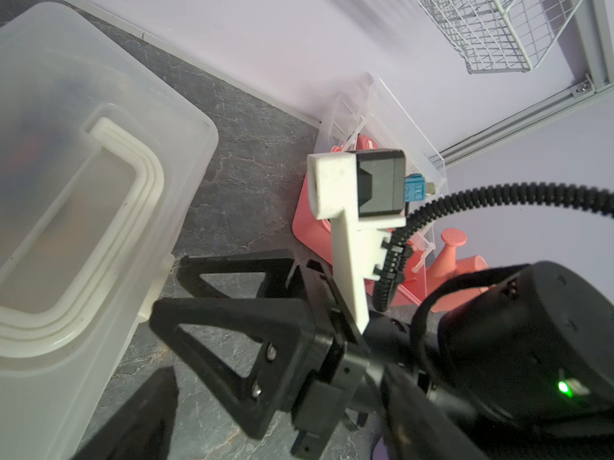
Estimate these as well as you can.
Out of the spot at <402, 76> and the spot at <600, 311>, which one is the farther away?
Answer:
spot at <402, 76>
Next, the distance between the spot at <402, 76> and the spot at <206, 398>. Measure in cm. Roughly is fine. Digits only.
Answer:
59
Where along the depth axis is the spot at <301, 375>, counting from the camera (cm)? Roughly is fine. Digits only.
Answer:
13
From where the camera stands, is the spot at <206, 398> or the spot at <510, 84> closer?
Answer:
spot at <206, 398>
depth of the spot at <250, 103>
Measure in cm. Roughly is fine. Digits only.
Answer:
47
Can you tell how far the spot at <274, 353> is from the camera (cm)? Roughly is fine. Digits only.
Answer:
13
